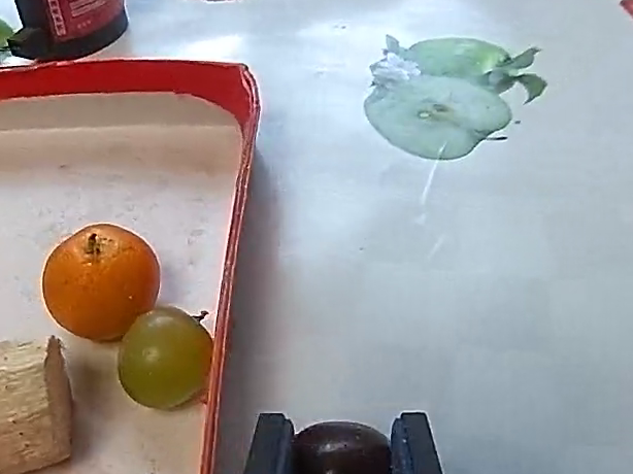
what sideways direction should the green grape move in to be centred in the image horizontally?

right

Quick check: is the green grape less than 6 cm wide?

yes

